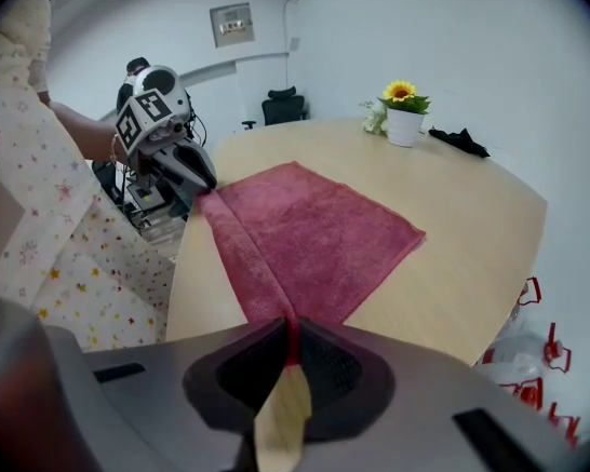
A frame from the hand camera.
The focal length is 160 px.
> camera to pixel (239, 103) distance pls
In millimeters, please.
It's 1707mm away.
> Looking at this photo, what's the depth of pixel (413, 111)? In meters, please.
It's 0.310m away.
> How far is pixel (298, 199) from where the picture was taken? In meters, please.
That's 0.222m.
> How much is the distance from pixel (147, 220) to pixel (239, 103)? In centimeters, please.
It's about 193.0cm.
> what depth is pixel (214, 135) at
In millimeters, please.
I'd estimate 1892mm.
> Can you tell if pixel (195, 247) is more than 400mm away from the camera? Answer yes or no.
no
